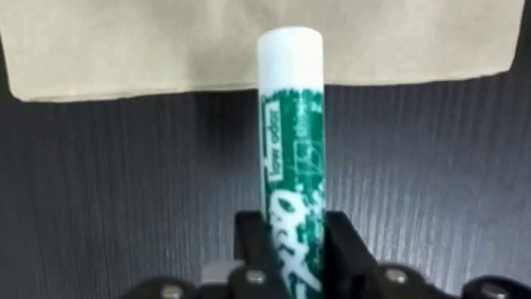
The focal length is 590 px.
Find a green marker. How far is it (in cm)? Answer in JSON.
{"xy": [290, 47], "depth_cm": 15.3}
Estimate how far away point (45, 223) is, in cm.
22.4
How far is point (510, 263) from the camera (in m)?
0.215
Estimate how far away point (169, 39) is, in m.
0.191
